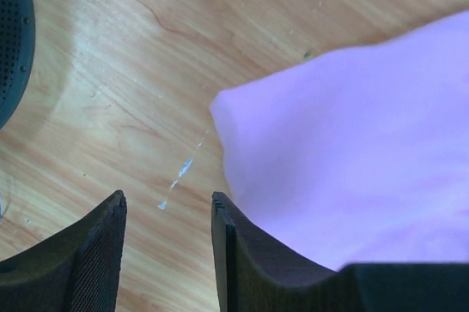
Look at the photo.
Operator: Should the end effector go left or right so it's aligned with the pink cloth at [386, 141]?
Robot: right
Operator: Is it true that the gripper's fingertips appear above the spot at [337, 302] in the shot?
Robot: yes
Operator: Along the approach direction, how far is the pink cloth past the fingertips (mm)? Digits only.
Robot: 52
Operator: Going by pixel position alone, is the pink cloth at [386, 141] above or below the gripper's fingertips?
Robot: above
